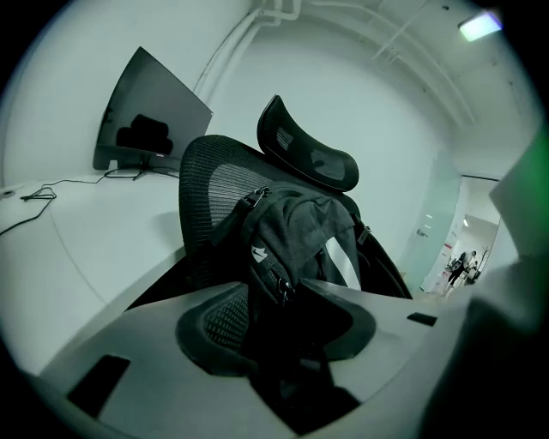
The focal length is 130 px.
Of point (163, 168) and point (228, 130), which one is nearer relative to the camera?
point (163, 168)

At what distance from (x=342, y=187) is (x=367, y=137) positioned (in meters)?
1.266

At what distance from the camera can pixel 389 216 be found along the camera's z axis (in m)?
1.164

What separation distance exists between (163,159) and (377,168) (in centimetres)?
176.8

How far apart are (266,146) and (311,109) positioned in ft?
4.289

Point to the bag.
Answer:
[296, 227]

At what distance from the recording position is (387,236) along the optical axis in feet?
3.930

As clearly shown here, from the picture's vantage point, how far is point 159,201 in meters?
0.294

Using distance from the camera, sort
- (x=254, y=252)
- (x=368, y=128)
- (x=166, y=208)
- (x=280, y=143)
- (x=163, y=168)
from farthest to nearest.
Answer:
(x=368, y=128) → (x=163, y=168) → (x=166, y=208) → (x=280, y=143) → (x=254, y=252)

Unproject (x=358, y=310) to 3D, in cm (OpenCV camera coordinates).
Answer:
(4.2, 4.6, 4.9)

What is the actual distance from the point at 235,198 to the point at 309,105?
1.425 m

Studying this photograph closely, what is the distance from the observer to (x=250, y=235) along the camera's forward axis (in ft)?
0.367

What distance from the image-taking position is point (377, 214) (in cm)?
116.4

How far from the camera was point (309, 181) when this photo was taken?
0.295 metres

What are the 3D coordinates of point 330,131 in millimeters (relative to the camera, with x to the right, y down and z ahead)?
(540, -834, 1054)

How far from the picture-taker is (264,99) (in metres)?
1.026

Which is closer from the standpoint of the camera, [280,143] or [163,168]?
[280,143]

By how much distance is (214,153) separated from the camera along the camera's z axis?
15.7cm
